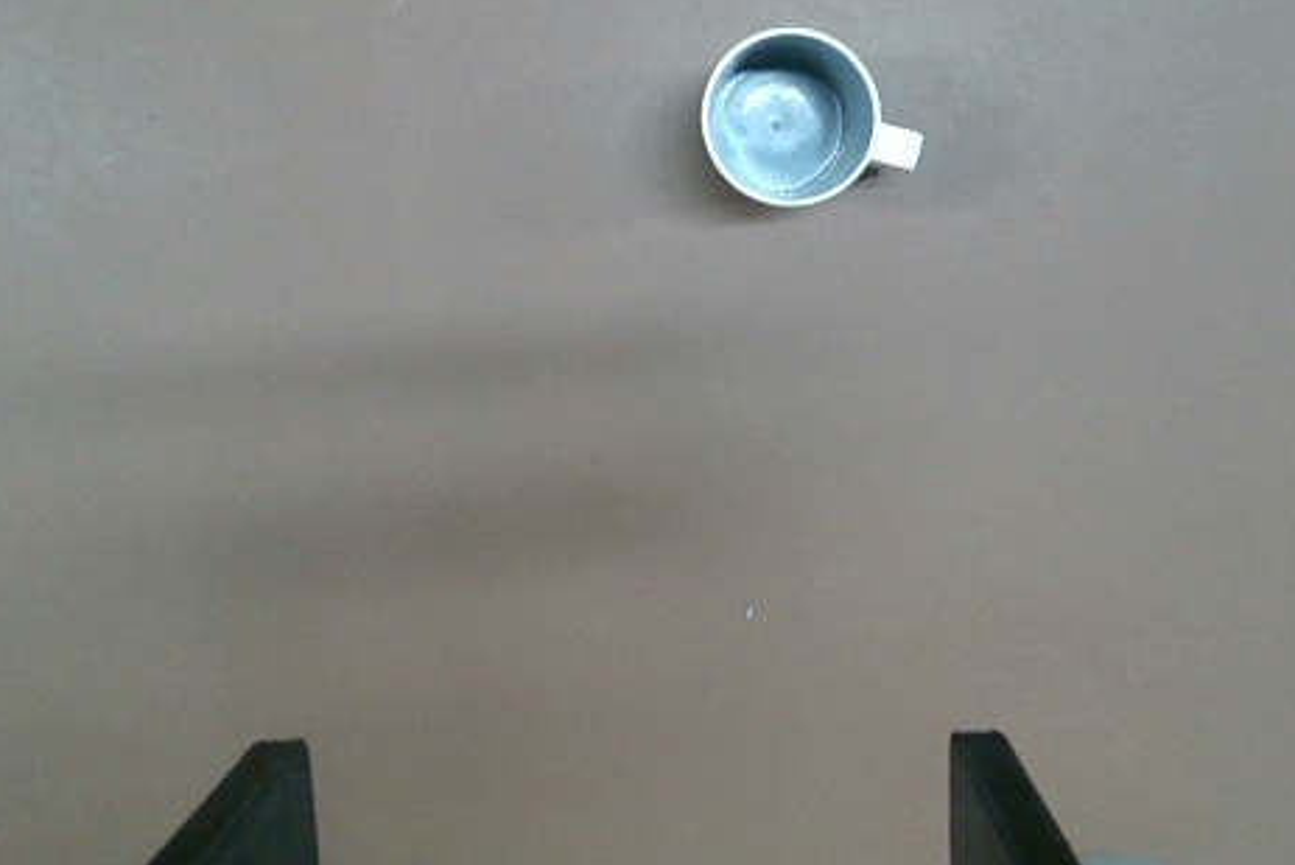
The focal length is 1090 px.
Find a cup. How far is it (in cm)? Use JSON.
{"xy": [792, 107], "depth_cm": 57.8}
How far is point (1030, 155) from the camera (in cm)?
59.7
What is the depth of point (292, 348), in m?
0.615
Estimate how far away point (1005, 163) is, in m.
0.598
